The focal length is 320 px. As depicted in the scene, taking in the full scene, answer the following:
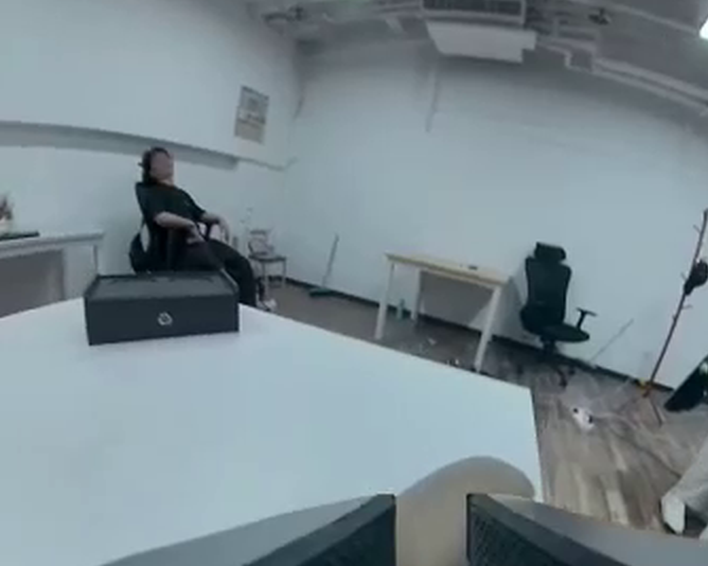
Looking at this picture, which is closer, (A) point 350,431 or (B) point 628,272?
(A) point 350,431

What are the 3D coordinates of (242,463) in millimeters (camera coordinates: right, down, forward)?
(-110, 162, 269)

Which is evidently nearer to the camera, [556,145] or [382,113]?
[556,145]

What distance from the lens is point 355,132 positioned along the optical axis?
12.442 feet

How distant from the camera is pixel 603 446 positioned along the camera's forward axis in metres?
1.40

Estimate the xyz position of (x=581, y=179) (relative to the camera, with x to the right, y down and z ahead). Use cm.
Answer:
(212.9, -110.2, 260.3)

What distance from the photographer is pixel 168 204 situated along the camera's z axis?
241.4 cm

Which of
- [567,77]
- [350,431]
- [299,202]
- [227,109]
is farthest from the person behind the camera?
[299,202]

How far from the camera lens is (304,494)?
24.1cm

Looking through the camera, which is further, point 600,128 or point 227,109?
point 227,109

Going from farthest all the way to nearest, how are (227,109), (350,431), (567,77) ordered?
1. (227,109)
2. (567,77)
3. (350,431)

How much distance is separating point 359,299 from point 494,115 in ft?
8.38

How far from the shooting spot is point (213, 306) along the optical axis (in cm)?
52.5

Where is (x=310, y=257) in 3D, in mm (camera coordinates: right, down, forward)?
(-559, -330, 4237)

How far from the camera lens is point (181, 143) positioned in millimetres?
3039

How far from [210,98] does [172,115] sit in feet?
1.54

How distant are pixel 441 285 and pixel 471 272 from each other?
3.365 ft

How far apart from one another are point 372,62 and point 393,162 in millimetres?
1322

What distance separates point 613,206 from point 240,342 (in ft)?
11.08

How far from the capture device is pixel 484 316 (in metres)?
3.20

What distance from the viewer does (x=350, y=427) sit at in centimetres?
34.4

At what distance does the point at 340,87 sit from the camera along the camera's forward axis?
3.85 meters

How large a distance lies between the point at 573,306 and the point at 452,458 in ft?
10.34
